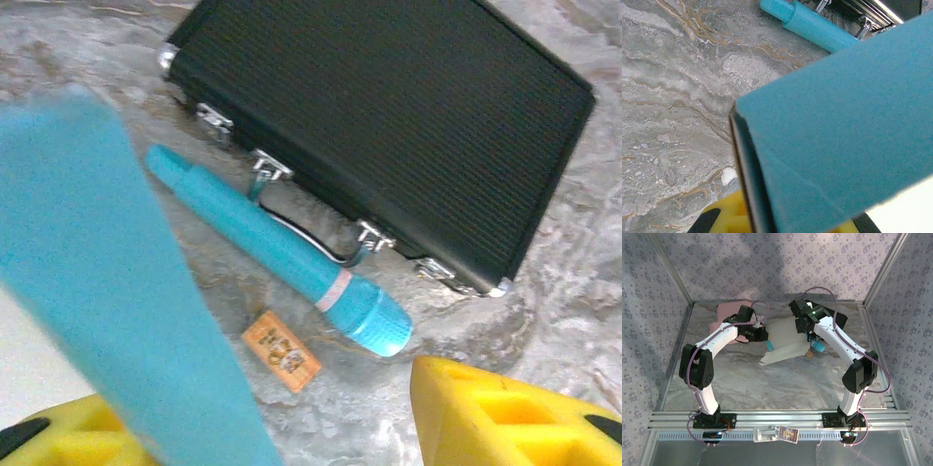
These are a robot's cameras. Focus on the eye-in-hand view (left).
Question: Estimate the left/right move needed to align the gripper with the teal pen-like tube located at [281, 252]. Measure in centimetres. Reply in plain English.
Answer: Lining my fingers up with the teal pen-like tube located at [281, 252] takes a sideways move of 2.3cm to the left.

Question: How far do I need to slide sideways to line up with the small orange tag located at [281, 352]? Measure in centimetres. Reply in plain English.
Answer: The lateral offset of the small orange tag located at [281, 352] from the gripper fingertips is 2.4cm to the left.

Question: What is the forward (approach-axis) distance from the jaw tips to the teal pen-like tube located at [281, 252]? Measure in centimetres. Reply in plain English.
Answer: In the gripper's forward direction, the gap from the tips to the teal pen-like tube located at [281, 252] measures 17.2cm.

